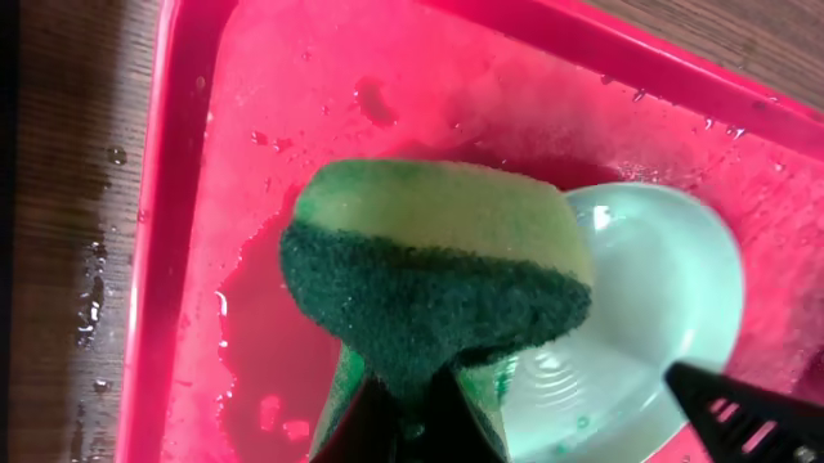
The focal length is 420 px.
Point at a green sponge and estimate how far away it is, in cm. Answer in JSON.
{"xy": [435, 265], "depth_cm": 7.0}
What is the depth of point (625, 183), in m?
0.177
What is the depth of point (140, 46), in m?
0.129
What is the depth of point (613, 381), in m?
0.226
